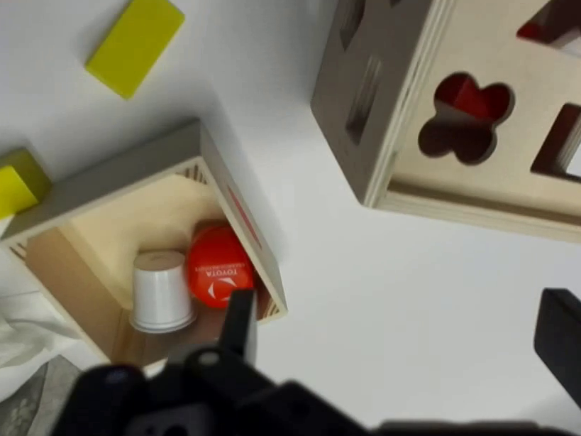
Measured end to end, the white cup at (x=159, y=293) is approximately 5.9 cm.
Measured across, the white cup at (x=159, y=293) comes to 3.8 cm.
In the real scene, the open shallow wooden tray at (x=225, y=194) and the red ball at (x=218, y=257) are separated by 5.1 cm, point to point.
